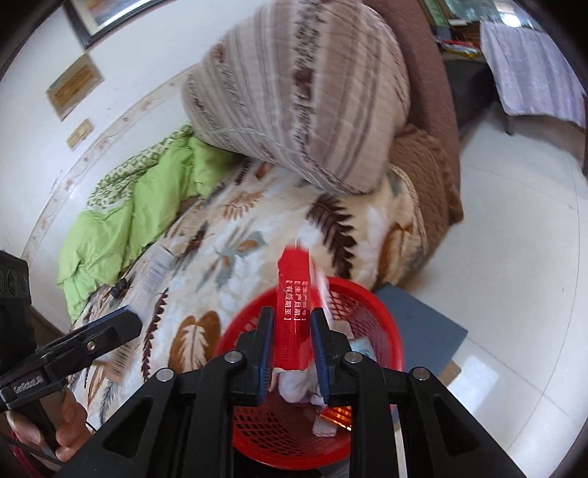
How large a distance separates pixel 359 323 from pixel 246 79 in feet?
1.337

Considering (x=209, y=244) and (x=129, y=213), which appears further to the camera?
(x=129, y=213)

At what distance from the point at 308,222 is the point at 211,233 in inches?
10.91

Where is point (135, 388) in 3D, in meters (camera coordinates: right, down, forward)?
(-0.277, 0.242, 0.279)

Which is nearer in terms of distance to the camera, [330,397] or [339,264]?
[330,397]

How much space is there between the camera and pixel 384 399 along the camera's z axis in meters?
0.055

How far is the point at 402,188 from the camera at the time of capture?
0.336m

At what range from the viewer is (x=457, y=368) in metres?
0.309

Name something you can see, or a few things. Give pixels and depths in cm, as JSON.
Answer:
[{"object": "striped pillow", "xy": [301, 103], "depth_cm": 22.8}, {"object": "red basket", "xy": [382, 316], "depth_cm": 18.9}]

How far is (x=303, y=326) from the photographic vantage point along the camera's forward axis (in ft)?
0.381

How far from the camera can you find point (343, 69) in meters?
0.180

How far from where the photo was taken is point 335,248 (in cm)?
31.6

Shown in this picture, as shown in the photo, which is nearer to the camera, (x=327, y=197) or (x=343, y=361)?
(x=343, y=361)

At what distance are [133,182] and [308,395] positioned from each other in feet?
3.322

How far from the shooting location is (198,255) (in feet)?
1.569

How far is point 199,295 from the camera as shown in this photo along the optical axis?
360 mm

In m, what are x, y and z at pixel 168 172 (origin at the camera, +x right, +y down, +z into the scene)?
(-0.465, -0.310, 0.737)

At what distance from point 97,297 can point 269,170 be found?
0.890 metres
